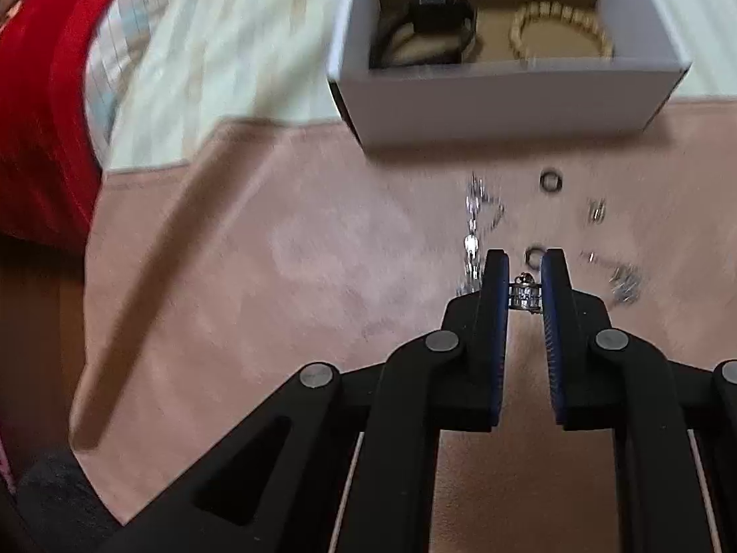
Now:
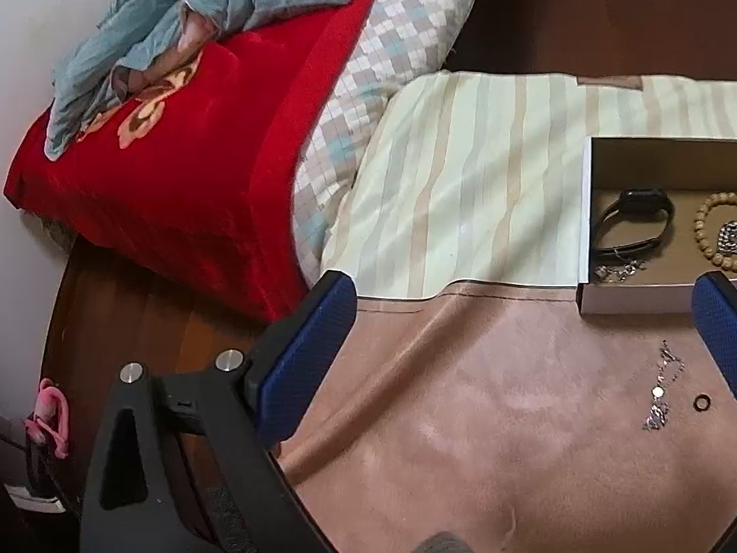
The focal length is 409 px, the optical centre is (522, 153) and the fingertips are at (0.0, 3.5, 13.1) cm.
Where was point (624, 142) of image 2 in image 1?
out of view
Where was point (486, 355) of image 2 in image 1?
[257, 213]
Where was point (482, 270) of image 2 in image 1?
[245, 106]
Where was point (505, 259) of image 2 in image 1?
[271, 90]
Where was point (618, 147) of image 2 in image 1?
out of view
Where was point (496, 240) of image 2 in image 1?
[263, 71]
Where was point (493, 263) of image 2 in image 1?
[258, 96]
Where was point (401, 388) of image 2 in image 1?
[170, 267]
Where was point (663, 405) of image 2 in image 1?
[480, 261]
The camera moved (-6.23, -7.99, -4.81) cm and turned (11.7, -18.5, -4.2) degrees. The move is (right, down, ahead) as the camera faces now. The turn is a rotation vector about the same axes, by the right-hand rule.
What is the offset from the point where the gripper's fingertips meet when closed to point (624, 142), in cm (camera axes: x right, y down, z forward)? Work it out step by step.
Match in image 1: out of view, so can't triangulate
Estimated depth ≈ 30.9 cm
Right of the camera ≈ 7.9 cm
Down from the camera ≈ -0.9 cm
From the fingertips = (right, down, depth) - fingertips = (7.9, -0.9, 30.9) - (0.0, 3.5, 13.1) = (7.9, -4.4, 17.8) cm
If I closed now, would that point be between the fingertips? no
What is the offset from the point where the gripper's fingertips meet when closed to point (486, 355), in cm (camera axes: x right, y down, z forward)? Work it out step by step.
Match in image 1: (257, 213)
Lens distortion: too large to triangulate
Estimated depth ≈ 27.6 cm
Right of the camera ≈ -2.6 cm
Down from the camera ≈ 15.0 cm
From the fingertips = (right, down, depth) - fingertips = (-2.6, 15.0, 27.6) - (0.0, 3.5, 13.1) = (-2.6, 11.5, 14.5) cm
If I closed now, would that point be between the fingertips? no
